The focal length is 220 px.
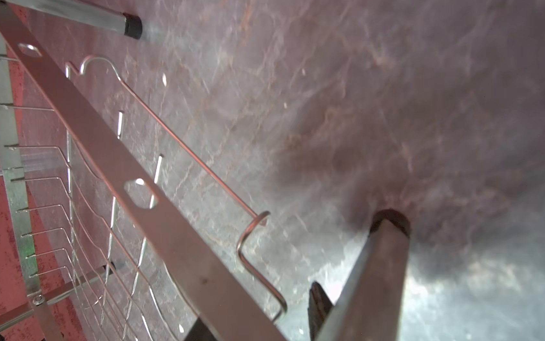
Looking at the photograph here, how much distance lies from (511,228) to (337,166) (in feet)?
0.216

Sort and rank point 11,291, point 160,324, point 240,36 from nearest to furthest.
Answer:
point 240,36
point 160,324
point 11,291

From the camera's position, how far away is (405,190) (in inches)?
3.85

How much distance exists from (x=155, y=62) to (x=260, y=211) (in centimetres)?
14.1

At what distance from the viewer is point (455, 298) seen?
3.73 inches

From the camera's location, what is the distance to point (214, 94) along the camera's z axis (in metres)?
0.147

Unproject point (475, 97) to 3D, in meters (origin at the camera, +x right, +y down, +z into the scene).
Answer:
(0.073, -0.025, 0.081)

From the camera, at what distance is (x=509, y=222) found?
8.2cm

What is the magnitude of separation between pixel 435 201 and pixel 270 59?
0.102 m

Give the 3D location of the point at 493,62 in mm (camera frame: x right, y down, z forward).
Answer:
(76, -34, 77)

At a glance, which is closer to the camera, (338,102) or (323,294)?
(323,294)

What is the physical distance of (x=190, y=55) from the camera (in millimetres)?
152

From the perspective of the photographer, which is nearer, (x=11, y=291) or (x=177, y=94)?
(x=177, y=94)

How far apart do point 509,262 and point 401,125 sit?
0.203 feet

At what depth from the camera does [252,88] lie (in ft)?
0.427

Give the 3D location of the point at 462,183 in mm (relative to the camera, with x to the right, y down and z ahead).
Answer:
(74, 5, 87)

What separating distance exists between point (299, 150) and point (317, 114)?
2.0 cm

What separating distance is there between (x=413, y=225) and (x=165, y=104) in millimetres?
187

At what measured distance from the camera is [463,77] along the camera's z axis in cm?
8.2

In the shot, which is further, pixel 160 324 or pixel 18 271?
pixel 18 271

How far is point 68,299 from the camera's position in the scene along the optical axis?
1.820ft

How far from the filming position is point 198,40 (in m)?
0.146

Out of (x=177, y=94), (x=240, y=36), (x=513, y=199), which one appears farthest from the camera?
(x=177, y=94)
